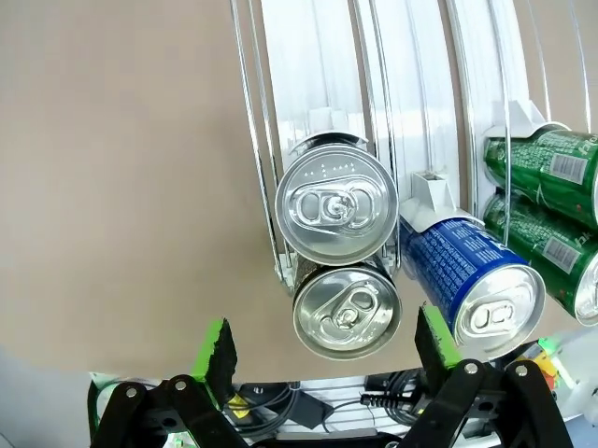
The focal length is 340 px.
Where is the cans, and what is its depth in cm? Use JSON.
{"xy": [336, 206], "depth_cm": 13.9}
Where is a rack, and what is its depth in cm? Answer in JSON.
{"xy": [308, 56], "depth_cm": 22.5}
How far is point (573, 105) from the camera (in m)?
0.226
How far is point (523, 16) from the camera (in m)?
0.203
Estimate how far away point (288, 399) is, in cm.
50.4
